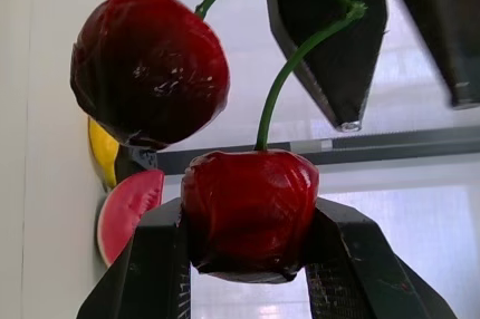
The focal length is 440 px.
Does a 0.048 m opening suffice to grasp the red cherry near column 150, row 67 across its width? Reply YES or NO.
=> YES
